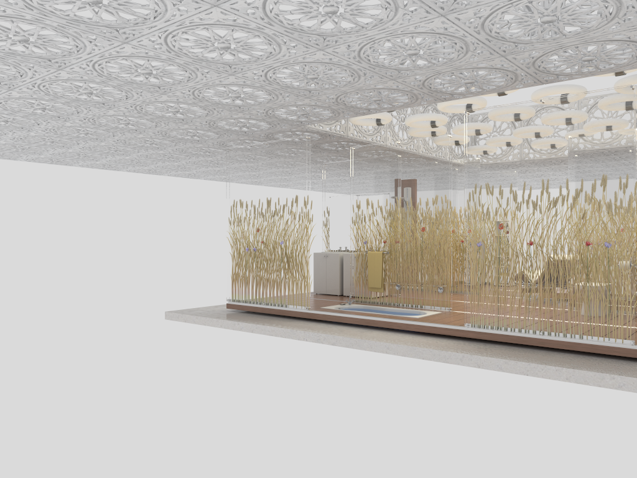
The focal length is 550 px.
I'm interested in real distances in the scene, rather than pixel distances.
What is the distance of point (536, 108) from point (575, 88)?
163 centimetres

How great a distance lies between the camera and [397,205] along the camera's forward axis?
28.5 feet

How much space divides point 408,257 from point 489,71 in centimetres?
353

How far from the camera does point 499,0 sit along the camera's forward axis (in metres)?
4.00

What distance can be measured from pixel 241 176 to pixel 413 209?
2863 millimetres

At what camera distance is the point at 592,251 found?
5736mm

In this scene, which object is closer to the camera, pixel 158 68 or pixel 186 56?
pixel 186 56

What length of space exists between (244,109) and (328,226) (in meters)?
4.23

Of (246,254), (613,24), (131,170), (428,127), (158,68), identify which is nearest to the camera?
(613,24)

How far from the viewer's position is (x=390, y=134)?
414 inches

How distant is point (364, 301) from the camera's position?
29.8 feet

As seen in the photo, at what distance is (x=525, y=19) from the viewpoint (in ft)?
14.2

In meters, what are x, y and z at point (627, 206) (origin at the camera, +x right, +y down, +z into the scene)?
(3.10, -0.32, 5.53)

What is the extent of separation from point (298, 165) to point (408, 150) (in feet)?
5.69

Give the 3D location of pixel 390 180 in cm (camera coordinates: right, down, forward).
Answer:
(114, -93, 876)

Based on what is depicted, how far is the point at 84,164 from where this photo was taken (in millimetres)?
12824

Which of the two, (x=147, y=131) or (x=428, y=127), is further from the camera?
(x=428, y=127)

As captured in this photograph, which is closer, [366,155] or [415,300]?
[415,300]

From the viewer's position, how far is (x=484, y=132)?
6479 mm

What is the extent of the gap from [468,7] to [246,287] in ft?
19.7

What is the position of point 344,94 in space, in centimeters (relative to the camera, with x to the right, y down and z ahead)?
(32, -173, 658)

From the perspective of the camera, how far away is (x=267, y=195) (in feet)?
28.7

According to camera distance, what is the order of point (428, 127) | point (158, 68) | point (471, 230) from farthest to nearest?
1. point (428, 127)
2. point (471, 230)
3. point (158, 68)
